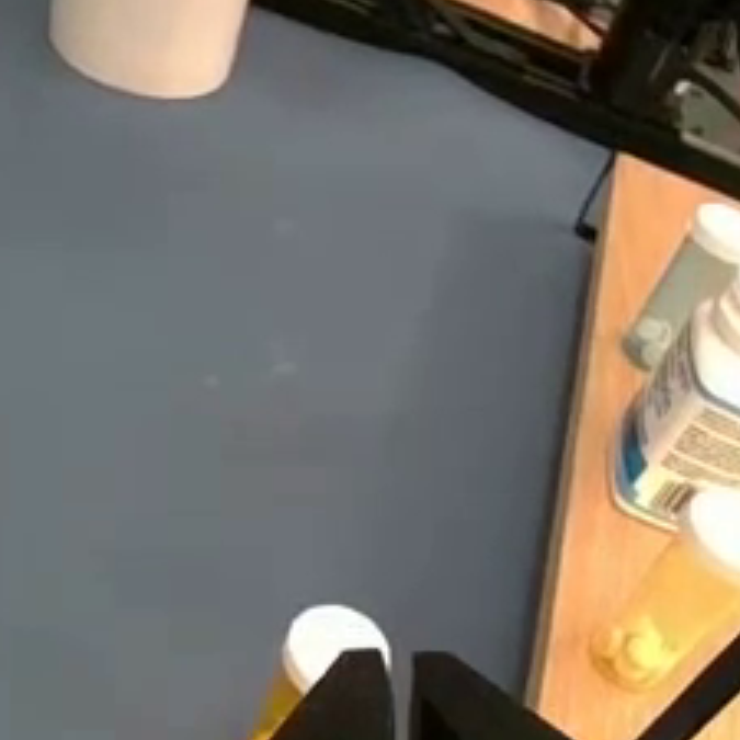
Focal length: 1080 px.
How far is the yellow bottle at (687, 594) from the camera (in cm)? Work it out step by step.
True size ≈ 2.3 cm
Edge pixels: (656, 562), (718, 625)
Size in pixels = √((718 − 656)² + (625 − 562)²) = 88 px
Distance from the camera = focal length × true size / size in pixels = 1080 × 2.3 / 88 = 28.2 cm
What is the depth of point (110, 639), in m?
0.323
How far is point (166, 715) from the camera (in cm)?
31.2
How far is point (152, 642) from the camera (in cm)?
32.7
